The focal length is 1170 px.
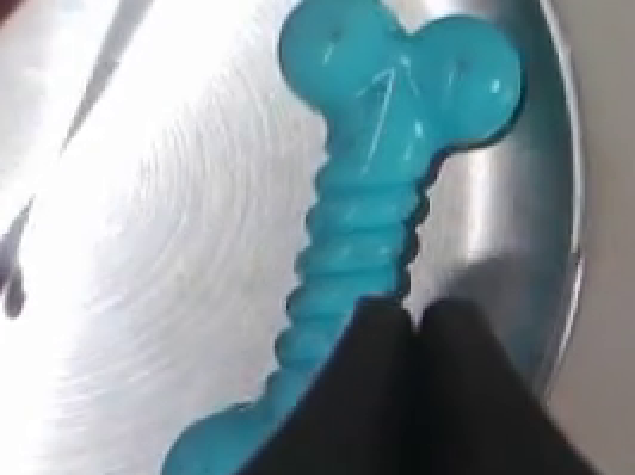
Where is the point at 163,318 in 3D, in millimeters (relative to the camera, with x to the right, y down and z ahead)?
(-37, 19, 291)

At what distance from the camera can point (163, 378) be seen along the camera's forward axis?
0.291 meters

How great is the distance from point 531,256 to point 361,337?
0.611ft

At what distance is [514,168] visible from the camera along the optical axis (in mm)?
289

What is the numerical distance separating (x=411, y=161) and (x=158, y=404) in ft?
0.276

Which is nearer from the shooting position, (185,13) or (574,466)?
(574,466)

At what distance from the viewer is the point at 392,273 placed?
0.279 meters

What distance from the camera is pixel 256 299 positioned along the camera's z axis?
0.957ft

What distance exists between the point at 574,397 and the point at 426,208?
0.196ft

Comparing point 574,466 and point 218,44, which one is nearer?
point 574,466

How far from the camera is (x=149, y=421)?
0.955ft

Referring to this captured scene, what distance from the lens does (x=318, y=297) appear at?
28.3cm

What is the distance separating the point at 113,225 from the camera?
0.958 feet

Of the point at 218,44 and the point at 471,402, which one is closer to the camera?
the point at 471,402

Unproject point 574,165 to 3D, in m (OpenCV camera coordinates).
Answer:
(0.063, -0.017, 0.284)

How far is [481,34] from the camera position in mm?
279

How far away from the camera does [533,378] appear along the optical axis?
285 mm

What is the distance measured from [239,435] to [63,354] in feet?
0.156

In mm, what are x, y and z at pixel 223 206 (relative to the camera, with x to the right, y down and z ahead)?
(-23, -8, 292)

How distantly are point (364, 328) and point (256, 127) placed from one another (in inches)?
7.34
